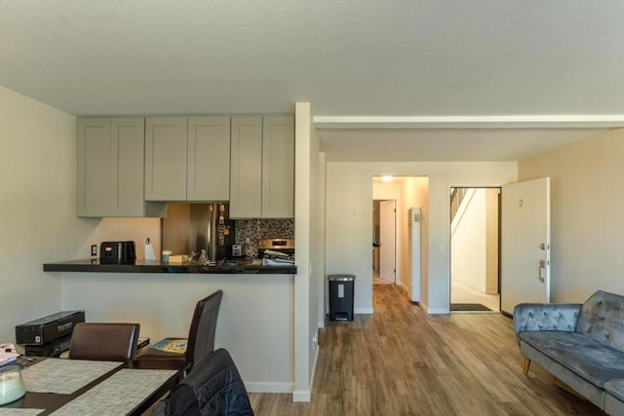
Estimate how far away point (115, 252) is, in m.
3.164
